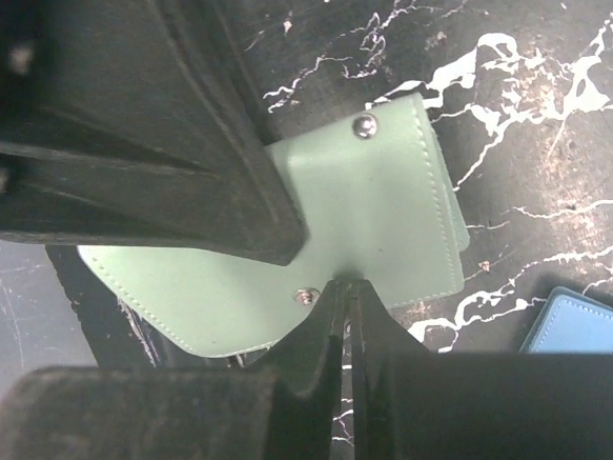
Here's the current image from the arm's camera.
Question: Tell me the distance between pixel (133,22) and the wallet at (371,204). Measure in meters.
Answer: Just about 0.070 meters.

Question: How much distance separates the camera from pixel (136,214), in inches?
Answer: About 4.7 inches.

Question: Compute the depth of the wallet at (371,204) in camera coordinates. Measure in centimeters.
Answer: The camera is 12.5 centimeters from the wallet at (371,204).

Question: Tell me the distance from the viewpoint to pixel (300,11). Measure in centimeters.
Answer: Estimated at 27.3 centimeters.

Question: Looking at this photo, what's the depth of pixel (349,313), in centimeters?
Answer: It's roughly 11.5 centimeters from the lens.

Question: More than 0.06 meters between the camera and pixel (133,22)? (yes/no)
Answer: yes

